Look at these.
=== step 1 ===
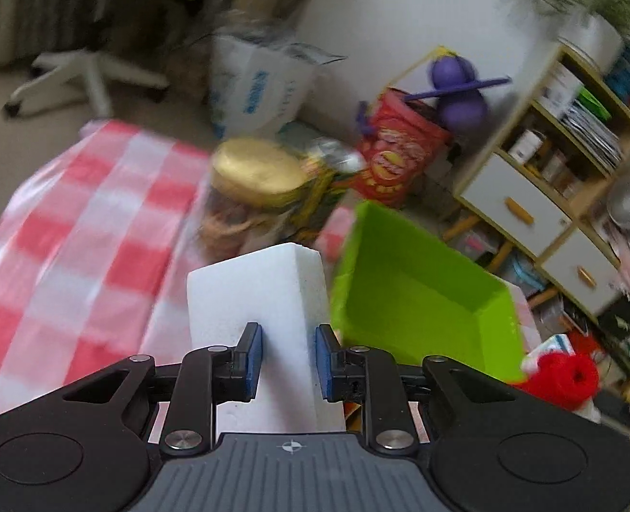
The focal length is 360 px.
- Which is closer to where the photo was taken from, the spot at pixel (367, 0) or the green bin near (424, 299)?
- the green bin near (424, 299)
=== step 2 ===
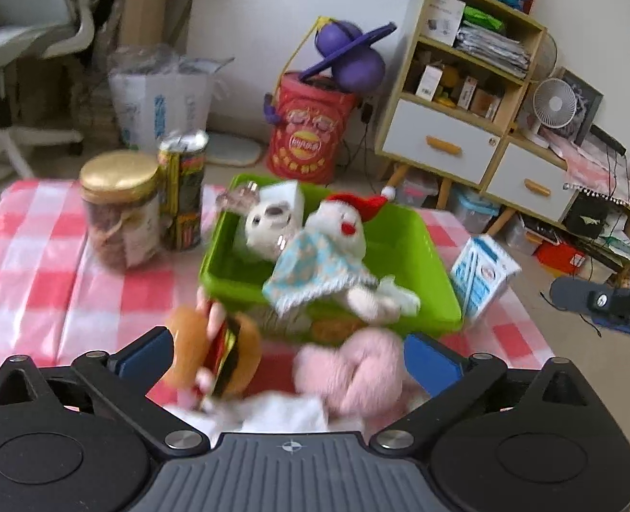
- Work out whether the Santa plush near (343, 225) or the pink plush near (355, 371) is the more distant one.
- the Santa plush
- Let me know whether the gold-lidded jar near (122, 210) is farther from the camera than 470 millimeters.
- no
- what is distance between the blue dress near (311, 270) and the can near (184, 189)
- around 163 millimeters
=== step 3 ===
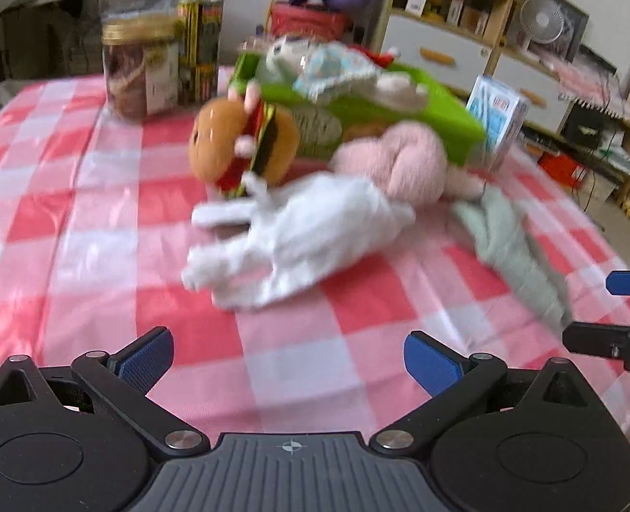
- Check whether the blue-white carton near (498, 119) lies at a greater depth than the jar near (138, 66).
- yes
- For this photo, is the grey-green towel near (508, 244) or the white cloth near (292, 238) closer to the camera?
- the white cloth
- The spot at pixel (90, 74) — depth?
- around 1007 millimeters
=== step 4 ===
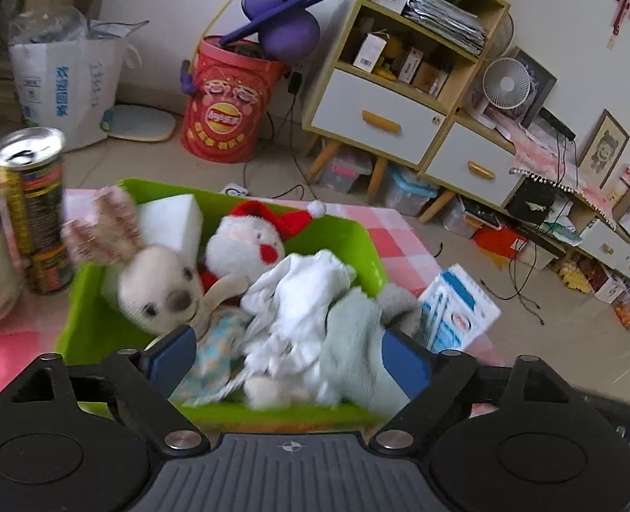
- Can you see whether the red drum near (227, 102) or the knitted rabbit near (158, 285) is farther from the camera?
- the red drum
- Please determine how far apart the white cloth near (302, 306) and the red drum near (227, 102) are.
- around 833 millimeters
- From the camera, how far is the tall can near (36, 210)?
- around 187 millimeters
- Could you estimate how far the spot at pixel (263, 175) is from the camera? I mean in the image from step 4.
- around 1064 millimeters
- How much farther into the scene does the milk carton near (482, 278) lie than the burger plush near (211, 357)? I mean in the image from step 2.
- around 133 millimeters
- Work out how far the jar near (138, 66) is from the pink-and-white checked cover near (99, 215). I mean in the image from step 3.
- around 165 millimeters
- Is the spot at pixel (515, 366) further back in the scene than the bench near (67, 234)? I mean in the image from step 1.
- yes
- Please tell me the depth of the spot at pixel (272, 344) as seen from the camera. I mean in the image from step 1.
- around 141 millimeters
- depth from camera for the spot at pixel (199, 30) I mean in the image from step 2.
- around 1131 millimeters
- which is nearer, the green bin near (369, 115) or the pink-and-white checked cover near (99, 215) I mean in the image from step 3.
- the pink-and-white checked cover
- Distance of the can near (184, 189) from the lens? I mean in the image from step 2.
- around 348 millimeters
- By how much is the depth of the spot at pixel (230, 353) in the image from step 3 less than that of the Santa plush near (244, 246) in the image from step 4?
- 98 millimeters
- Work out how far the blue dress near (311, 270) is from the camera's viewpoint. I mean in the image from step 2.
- around 293 millimeters
